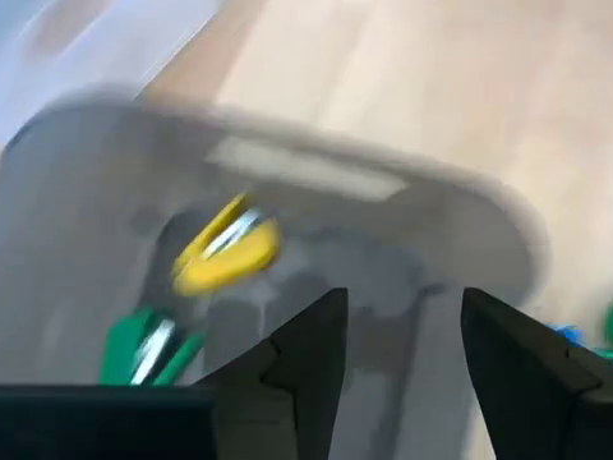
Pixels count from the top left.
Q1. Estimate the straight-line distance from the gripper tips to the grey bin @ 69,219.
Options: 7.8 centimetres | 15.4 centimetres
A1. 15.4 centimetres

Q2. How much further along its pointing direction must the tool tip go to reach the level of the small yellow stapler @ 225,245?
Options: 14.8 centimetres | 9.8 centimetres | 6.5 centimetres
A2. 6.5 centimetres

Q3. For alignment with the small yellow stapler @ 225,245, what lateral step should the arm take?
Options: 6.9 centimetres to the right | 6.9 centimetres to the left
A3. 6.9 centimetres to the left

